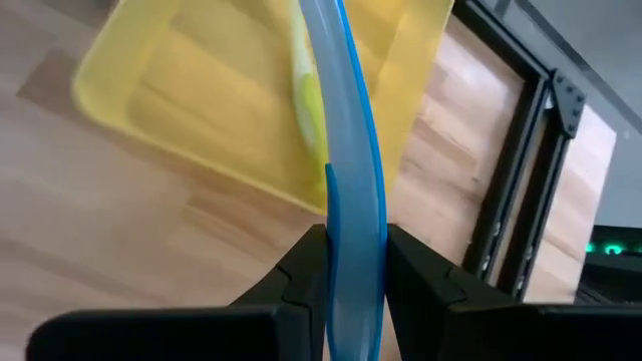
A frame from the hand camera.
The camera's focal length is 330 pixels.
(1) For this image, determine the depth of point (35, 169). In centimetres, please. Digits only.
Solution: 19.6
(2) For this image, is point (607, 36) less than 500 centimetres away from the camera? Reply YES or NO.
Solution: YES
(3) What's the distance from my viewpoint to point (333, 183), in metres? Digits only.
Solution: 0.088
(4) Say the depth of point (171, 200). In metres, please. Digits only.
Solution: 0.226
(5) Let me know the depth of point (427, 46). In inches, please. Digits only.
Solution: 11.8
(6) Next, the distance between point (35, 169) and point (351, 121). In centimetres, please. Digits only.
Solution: 21.6
